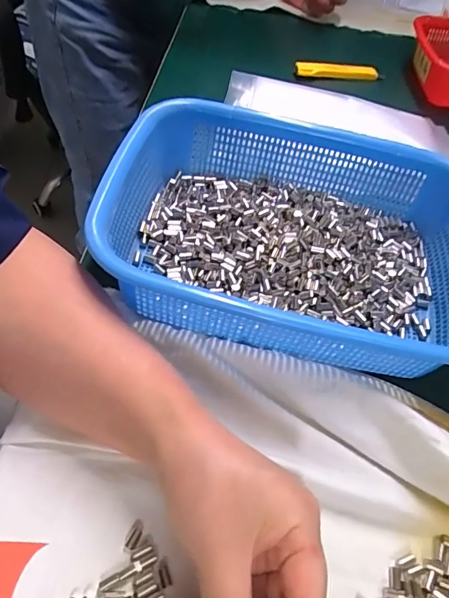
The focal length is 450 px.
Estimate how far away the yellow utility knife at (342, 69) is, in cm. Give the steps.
Edges: (294, 69), (378, 72)
True span parallel to the image plane ≈ 11.0 cm
Apparent span = √((378 − 294)² + (72 − 69)²) = 84 px
Distance = focal length × true span / apparent span = 450 × 11.0 / 84 = 58.9 cm
